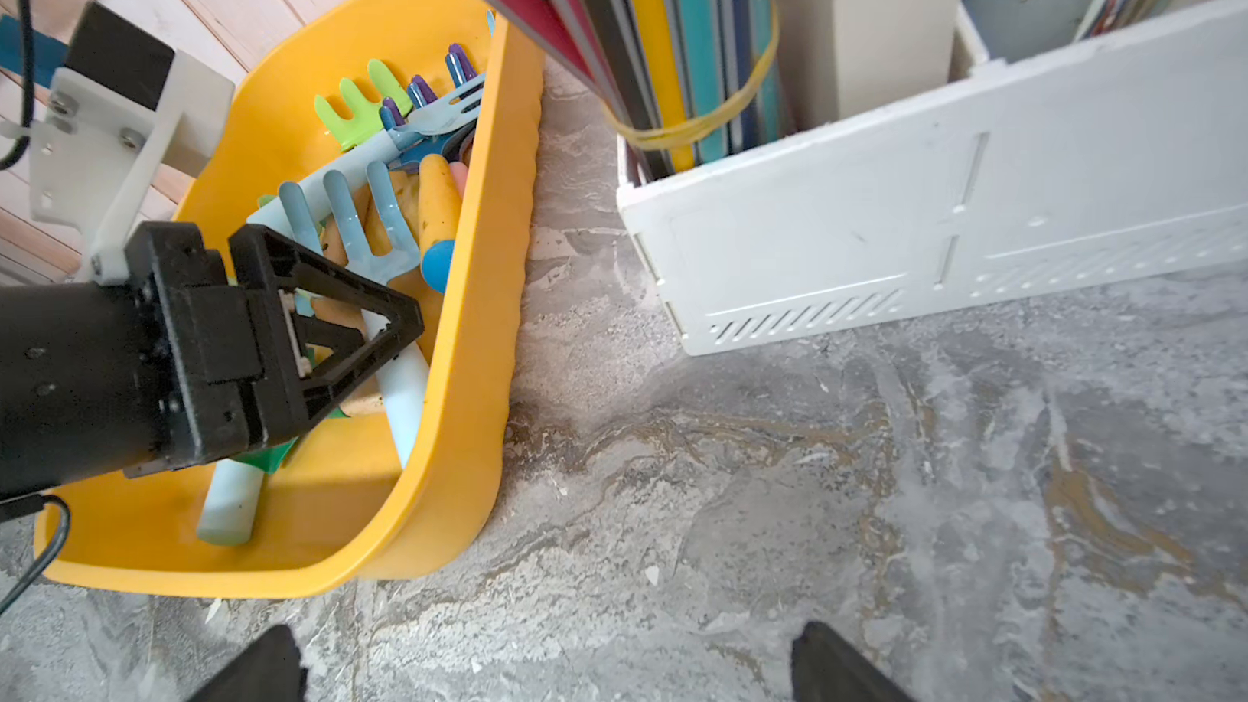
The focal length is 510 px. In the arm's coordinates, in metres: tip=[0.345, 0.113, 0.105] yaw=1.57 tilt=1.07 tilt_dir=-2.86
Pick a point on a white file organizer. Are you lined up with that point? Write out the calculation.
White file organizer: at (1112, 159)
Going straight down, the gripper lands at: (687, 672)
Gap right in the image ≈ 0.130 m
Gap up in the image ≈ 0.096 m
Image right, in the arm's axes = (cos(yaw), sin(yaw)) = (cos(1.57), sin(1.57)) = (0.001, 1.000)
Image up, in the arm's axes = (-sin(yaw), cos(yaw)) = (-1.000, 0.001)
Move = gap right × image right + gap up × image up = 0.130 × (0.001, 1.000) + 0.096 × (-1.000, 0.001) = (-0.096, 0.130) m
Target = tip + move = (0.345, 0.113) + (-0.096, 0.130) = (0.249, 0.243) m
Length of the move = √((-0.096)² + 0.130²) = 0.162 m
Lined up (within 0.02 m)? 0.162 ≥ 0.02, so no
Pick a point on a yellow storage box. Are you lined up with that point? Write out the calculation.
Yellow storage box: at (399, 21)
Going straight down, the gripper lands at: (687, 672)
Gap right in the image ≈ -0.124 m
Gap up in the image ≈ 0.344 m
Image right, in the arm's axes = (cos(yaw), sin(yaw)) = (cos(1.57), sin(1.57)) = (0.001, 1.000)
Image up, in the arm's axes = (-sin(yaw), cos(yaw)) = (-1.000, 0.001)
Move = gap right × image right + gap up × image up = -0.124 × (0.001, 1.000) + 0.344 × (-1.000, 0.001) = (-0.344, -0.124) m
Target = tip + move = (0.345, 0.113) + (-0.344, -0.124) = (0.001, -0.011) m
Length of the move = √((-0.344)² + (-0.124)²) = 0.366 m
Lined up (within 0.02 m)? 0.366 ≥ 0.02, so no
